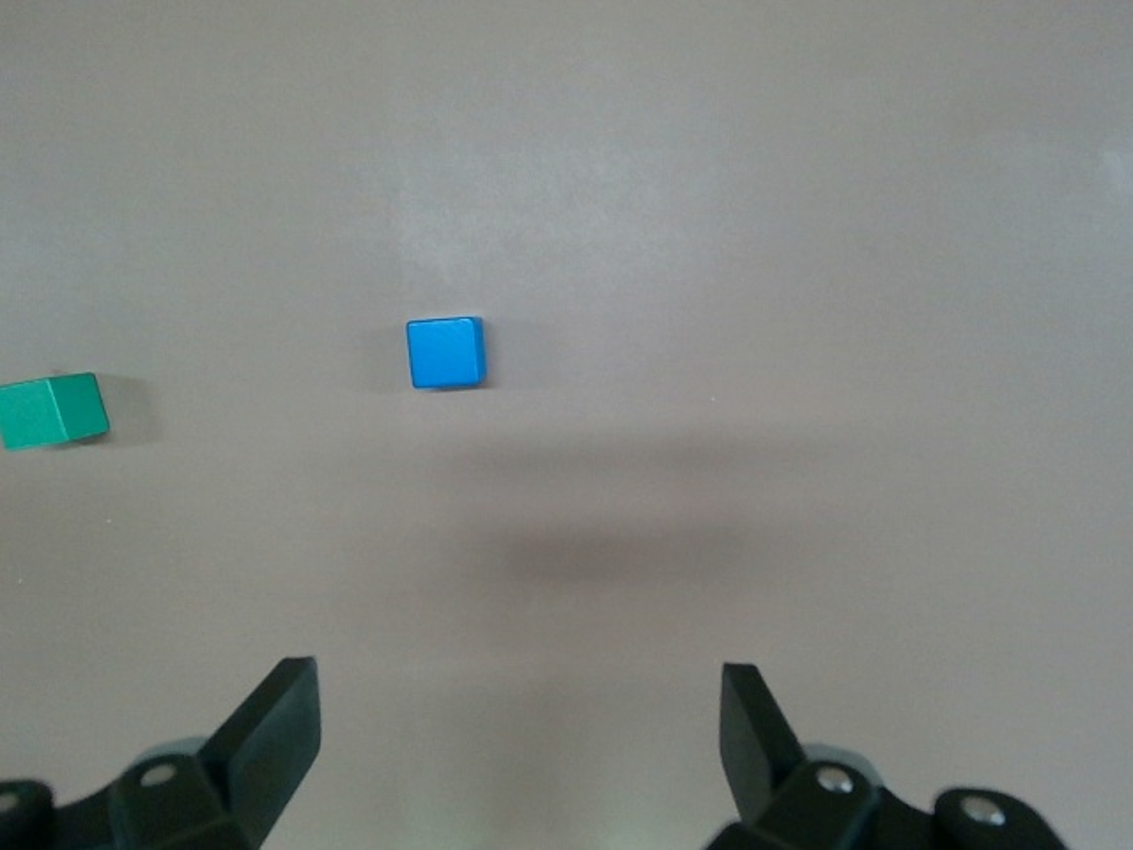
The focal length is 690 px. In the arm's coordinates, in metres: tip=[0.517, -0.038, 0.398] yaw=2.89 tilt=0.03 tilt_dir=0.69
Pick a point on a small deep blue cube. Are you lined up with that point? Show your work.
Small deep blue cube: at (447, 346)
Going straight down, the gripper lands at: (561, 431)
Gap right in the image ≈ -0.082 m
Gap up in the image ≈ 0.071 m
Image right, in the arm's axes = (cos(yaw), sin(yaw)) = (cos(2.89), sin(2.89)) = (-0.969, 0.249)
Image up, in the arm's axes = (-sin(yaw), cos(yaw)) = (-0.249, -0.969)
Move = gap right * image right + gap up * image up = -0.082 * (-0.969, 0.249) + 0.071 * (-0.249, -0.969) = (0.062, -0.089) m
New position = tip + move = (0.517, -0.038) + (0.062, -0.089) = (0.579, -0.127) m
Distance to move = sqrt(0.062^2 + (-0.089)^2) = 0.108 m
Lined up (within 0.02 m)? 0.108 >= 0.02, so no
